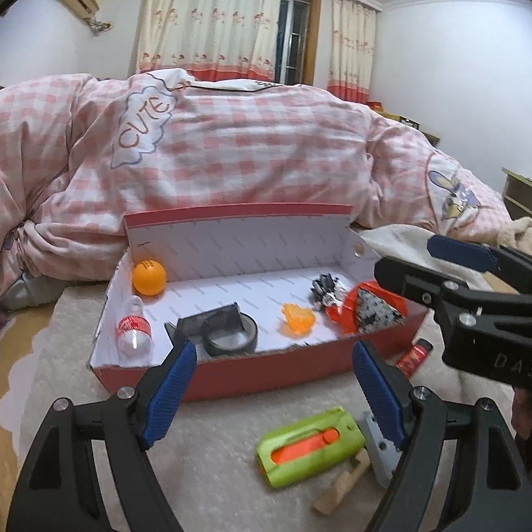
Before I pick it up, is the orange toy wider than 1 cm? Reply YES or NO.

YES

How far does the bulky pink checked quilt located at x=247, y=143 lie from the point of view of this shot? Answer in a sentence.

In this image, the depth of the bulky pink checked quilt is roughly 26.7 cm.

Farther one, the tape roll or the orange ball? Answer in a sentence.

Of the two, the tape roll and the orange ball, the farther is the orange ball.

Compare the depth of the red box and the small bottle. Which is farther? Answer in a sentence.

Checking the red box against the small bottle, the farther from the camera turns out to be the red box.

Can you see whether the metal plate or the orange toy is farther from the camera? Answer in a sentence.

Between the metal plate and the orange toy, the one lying at greater depth is the orange toy.

